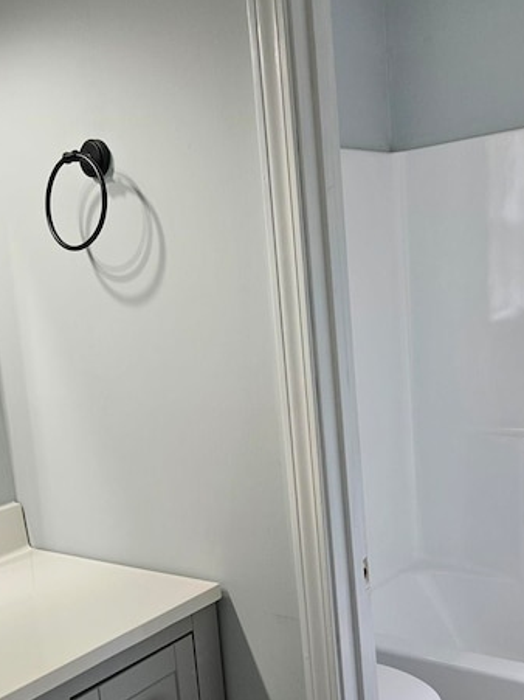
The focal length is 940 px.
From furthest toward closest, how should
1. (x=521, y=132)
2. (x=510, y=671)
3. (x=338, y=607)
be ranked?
(x=521, y=132) → (x=510, y=671) → (x=338, y=607)

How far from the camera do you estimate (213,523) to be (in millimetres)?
1638

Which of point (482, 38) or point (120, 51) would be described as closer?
point (120, 51)

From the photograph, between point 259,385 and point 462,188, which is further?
point 462,188

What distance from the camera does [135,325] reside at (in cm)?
169

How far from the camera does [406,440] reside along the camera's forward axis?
10.7 ft

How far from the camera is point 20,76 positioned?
5.79 ft

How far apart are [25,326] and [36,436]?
23 cm

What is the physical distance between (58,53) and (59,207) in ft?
0.86

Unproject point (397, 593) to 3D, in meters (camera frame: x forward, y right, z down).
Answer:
(3.12, 0.46, 0.82)

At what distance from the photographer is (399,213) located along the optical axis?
10.4 ft

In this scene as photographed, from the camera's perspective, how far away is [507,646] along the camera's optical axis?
306cm

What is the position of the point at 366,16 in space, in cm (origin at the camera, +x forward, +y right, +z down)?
(306, 32, -102)

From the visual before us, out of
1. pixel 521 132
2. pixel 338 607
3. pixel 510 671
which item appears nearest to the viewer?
pixel 338 607

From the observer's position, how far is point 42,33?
5.64ft

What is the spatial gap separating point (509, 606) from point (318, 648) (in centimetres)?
176

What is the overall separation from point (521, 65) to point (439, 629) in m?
1.80

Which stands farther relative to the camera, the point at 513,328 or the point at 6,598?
the point at 513,328

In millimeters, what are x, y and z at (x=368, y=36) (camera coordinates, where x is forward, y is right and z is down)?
(3062, 325, -966)

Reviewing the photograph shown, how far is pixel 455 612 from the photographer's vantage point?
124 inches

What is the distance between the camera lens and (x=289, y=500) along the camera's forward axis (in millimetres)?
1532

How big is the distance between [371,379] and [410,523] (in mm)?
575

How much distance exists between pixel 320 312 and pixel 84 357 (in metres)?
0.53
